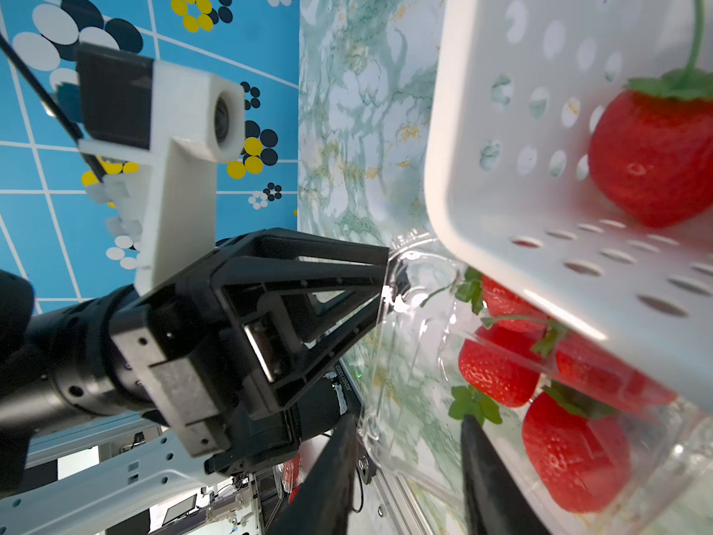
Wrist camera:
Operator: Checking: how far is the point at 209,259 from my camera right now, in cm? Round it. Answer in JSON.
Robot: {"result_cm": 15}
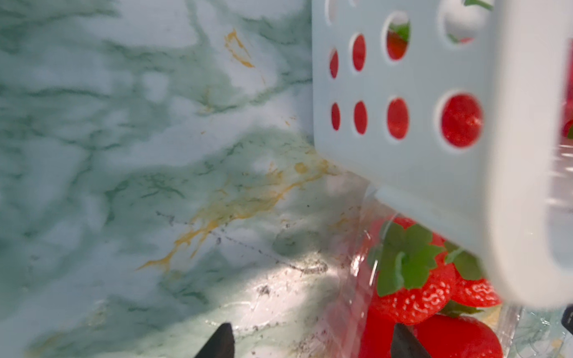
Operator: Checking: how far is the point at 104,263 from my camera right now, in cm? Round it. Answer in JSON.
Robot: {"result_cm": 10}
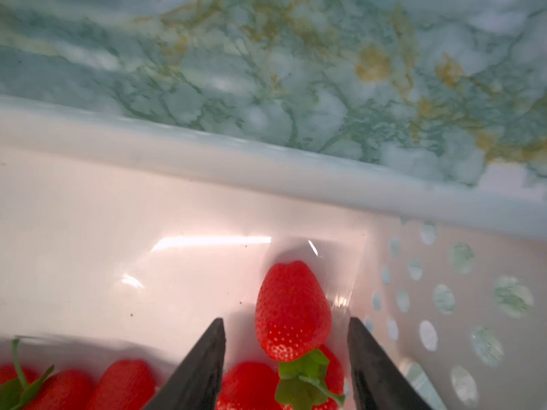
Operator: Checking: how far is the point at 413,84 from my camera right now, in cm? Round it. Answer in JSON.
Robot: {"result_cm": 10}
